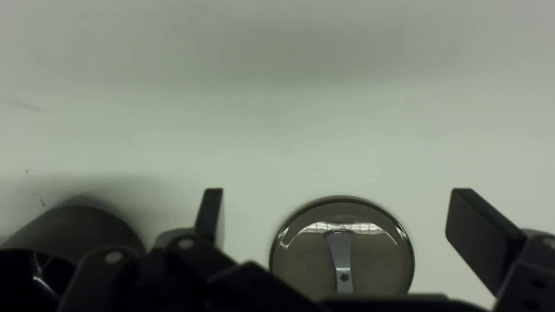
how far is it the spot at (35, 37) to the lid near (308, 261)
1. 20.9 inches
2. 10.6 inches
2. 10.6 inches
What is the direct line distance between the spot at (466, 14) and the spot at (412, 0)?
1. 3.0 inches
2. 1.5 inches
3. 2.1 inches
2. 1.5 inches
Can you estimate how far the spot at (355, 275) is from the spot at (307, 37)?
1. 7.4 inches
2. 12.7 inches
1. 7.4 inches
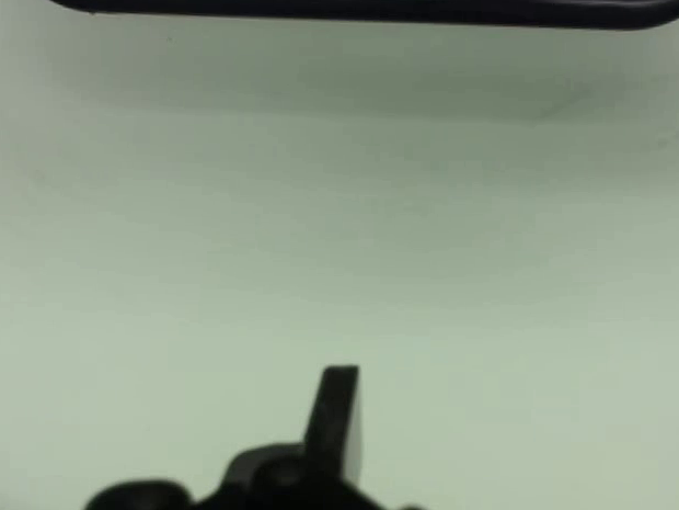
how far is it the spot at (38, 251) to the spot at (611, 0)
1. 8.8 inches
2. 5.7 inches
1. 8.8 inches
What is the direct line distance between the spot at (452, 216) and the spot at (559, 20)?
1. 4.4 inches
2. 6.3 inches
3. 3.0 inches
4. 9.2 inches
3. 3.0 inches
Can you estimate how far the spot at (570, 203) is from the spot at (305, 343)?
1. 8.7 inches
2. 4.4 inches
2. 4.4 inches
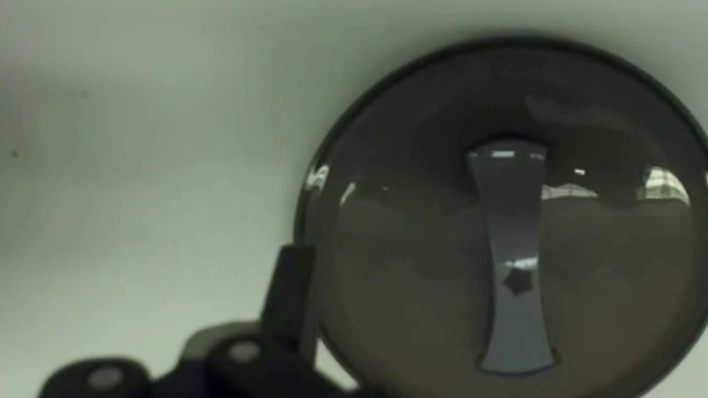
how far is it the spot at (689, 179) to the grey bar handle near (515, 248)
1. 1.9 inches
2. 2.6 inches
1. 1.9 inches
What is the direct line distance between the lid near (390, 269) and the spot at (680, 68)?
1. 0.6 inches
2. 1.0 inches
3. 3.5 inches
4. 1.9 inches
3. 3.5 inches
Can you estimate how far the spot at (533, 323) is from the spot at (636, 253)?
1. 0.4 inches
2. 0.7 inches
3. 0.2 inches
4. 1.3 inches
4. 1.3 inches
